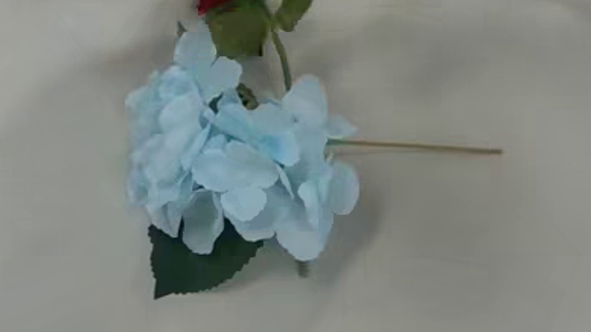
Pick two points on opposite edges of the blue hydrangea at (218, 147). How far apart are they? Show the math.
Physical span: about 16.0 cm
Edge pixels: (127, 104), (350, 209)
Apparent span = sqrt((350 - 127)^2 + (209 - 104)^2) = 246 px
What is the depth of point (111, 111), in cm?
44.0
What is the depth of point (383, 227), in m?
0.42
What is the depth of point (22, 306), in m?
0.34
